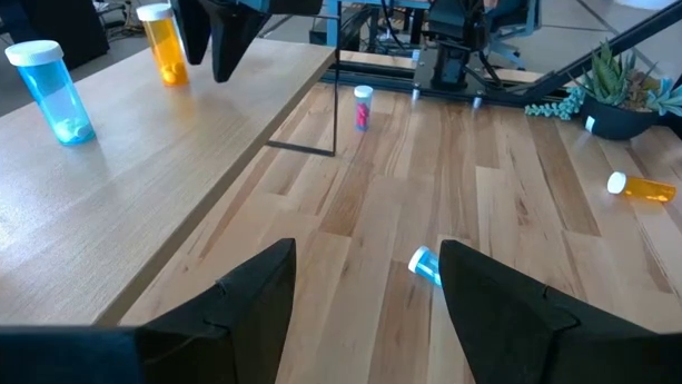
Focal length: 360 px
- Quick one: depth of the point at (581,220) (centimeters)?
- Roughly 41.2 cm.
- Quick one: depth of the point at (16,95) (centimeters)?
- Roughly 230.1 cm.
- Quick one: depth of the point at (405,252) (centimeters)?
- Roughly 37.0 cm.
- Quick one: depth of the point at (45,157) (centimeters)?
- Roughly 23.2 cm.
